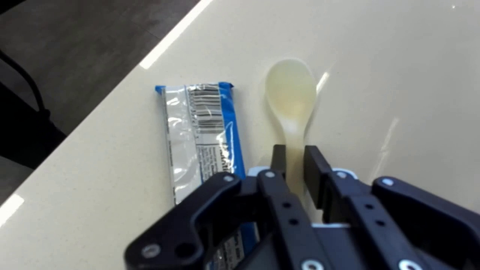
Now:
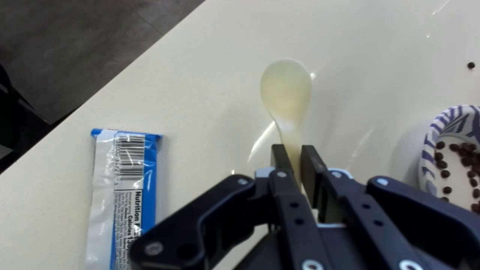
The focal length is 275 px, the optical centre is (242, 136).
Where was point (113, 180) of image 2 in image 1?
[193, 133]
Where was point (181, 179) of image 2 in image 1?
[263, 134]
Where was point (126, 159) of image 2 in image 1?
[203, 109]
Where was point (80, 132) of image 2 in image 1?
[139, 93]
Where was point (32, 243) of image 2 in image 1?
[105, 221]
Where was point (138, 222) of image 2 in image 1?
hidden
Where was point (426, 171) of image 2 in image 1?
out of view
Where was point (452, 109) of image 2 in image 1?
out of view
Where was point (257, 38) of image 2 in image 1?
out of view
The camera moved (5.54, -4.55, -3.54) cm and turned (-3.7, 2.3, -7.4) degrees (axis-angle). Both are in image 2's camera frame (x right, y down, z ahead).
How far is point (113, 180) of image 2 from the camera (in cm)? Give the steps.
Match in image 1: (193, 133)
Lens distortion: small
Without the rotation = (193, 133) rotated by (3.7, -2.3, 7.4) degrees = (183, 108)
Parallax in y = 108 - 180 = -72 px
Pixels from centre = 108 - 136 = -28 px
Depth = (focal length × move down - pixels from centre × move ahead) / parallax = (275 × (-4.55) - (-28) × (-3.54)) / (-72) = (-1251.25 - 99.12) / (-72) = -1350.37 / (-72) = 18.8 cm
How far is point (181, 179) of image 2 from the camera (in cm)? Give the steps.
Match in image 1: (263, 134)
Lens distortion: small
Without the rotation = (263, 134) rotated by (3.7, -2.3, 7.4) degrees = (253, 118)
Parallax in x = 253 - 181 = 72 px
Pixels from centre = 253 - 242 = 11 px
Depth = (focal length × move right - pixels from centre × move ahead) / parallax = (275 × 5.54 - 11 × (-3.54)) / 72 = (1523.5 - (-38.94)) / 72 = 1562.44 / 72 = 21.7 cm
